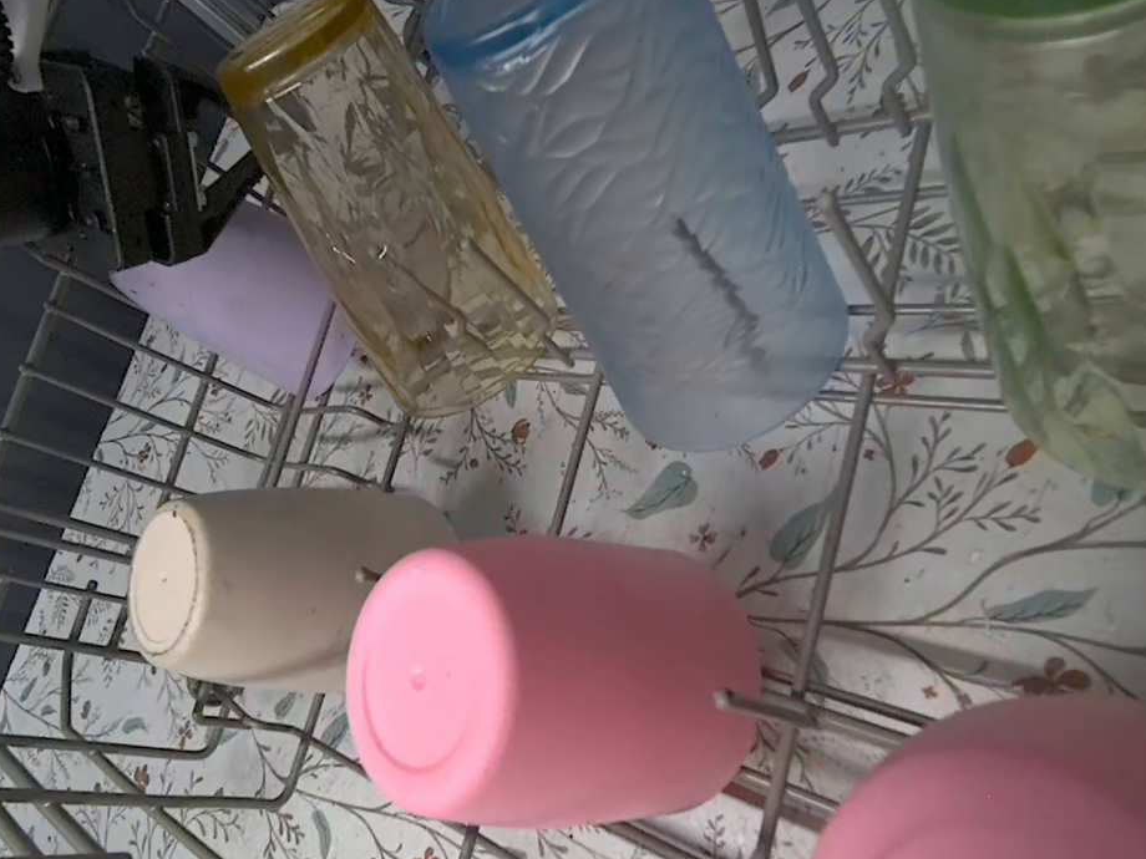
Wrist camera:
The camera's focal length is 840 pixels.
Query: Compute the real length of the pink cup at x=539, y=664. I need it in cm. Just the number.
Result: 12.0
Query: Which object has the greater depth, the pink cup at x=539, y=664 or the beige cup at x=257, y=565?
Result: beige cup
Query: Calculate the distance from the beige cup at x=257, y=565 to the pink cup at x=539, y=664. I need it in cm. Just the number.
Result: 12.9
